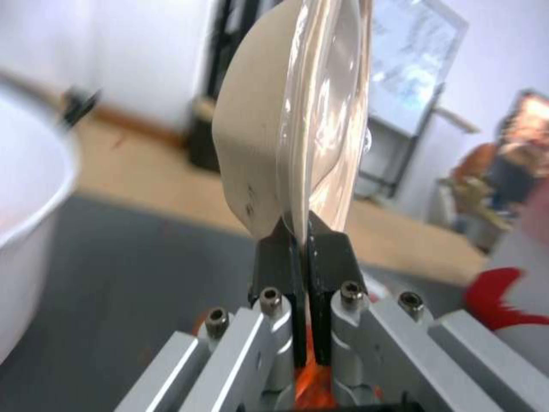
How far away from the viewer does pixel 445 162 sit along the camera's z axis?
3.102 metres

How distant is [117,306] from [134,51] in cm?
34.5

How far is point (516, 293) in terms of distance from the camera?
0.456 metres

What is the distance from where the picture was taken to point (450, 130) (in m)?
2.956

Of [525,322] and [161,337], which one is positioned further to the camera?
[525,322]

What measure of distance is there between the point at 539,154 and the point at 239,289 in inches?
63.10

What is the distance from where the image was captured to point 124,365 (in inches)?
8.56

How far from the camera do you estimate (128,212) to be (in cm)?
35.3

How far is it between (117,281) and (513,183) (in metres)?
1.700

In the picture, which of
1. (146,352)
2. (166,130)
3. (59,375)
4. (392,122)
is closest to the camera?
(59,375)

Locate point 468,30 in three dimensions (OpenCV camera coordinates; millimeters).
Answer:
(1910, -1307, 2697)

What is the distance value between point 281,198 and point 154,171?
38.3 cm

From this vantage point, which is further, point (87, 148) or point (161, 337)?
point (87, 148)

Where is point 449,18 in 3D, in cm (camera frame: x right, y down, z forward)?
(159.8, -129.2, 249.9)

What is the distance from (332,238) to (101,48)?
0.495 m

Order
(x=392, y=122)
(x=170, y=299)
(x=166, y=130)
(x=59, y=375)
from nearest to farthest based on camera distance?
(x=59, y=375) → (x=170, y=299) → (x=166, y=130) → (x=392, y=122)

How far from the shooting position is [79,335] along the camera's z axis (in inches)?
8.70

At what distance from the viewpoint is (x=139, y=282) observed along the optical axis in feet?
0.920

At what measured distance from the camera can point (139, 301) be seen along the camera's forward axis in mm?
265

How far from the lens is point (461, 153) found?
10.148ft

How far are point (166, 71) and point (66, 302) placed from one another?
0.345 m

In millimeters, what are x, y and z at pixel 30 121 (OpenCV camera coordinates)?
(-204, -55, 232)

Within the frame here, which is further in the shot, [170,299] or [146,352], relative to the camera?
[170,299]
